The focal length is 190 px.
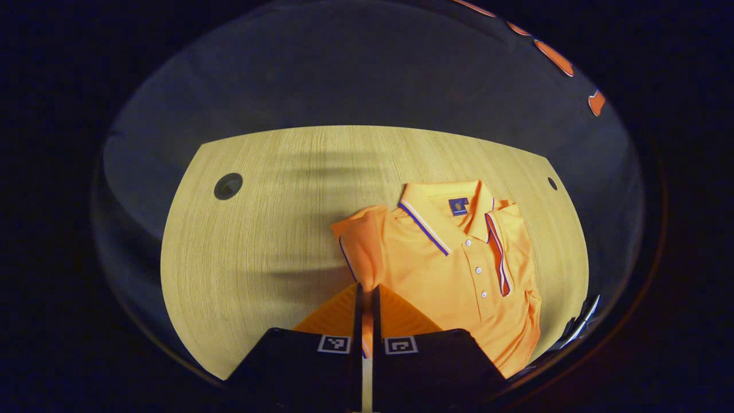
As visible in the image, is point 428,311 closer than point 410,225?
Yes

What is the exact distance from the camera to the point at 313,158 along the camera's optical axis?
27.9 centimetres

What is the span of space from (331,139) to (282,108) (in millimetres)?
114

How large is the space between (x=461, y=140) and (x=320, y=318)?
1.440 feet

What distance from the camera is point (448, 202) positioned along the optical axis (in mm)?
266

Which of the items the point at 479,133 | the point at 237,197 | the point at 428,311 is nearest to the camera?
the point at 428,311

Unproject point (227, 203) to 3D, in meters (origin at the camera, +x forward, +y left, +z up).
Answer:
(0.222, 0.211, 0.014)

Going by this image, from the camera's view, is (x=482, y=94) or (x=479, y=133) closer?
(x=482, y=94)

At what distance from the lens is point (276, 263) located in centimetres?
19.5

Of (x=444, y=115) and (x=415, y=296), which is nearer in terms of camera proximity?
(x=415, y=296)

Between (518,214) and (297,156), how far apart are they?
1.365 feet

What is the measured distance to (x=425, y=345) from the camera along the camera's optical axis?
5.8 cm

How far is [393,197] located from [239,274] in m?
0.242

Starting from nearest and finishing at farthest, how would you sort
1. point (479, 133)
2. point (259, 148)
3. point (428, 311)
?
point (428, 311) < point (259, 148) < point (479, 133)

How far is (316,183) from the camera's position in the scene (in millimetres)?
256

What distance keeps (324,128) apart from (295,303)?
13.15 inches

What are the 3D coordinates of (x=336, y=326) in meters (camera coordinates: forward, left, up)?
(0.082, 0.016, -0.072)

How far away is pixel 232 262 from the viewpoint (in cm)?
18.4

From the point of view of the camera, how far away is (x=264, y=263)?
19.2 centimetres

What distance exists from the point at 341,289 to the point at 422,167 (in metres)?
0.246

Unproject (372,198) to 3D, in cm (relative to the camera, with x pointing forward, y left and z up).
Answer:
(25.4, -0.9, 2.0)

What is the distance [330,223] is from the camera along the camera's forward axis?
231mm

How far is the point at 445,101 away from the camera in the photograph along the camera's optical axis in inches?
10.07
